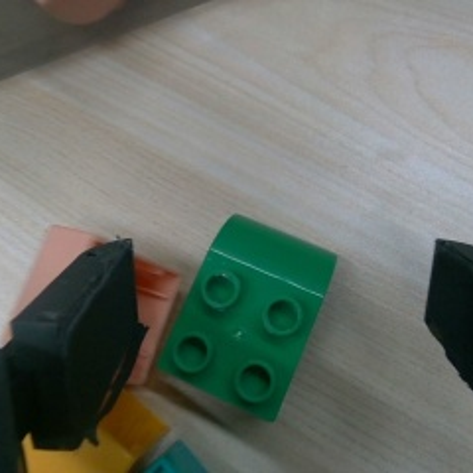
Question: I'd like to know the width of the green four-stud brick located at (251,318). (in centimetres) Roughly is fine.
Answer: 3 centimetres

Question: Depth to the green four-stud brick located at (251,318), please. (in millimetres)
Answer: 105 millimetres

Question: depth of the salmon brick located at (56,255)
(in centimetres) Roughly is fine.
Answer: 10 centimetres

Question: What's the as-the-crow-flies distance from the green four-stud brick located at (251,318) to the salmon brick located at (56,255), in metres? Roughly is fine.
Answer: 0.05 metres

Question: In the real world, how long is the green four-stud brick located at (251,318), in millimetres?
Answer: 45 millimetres

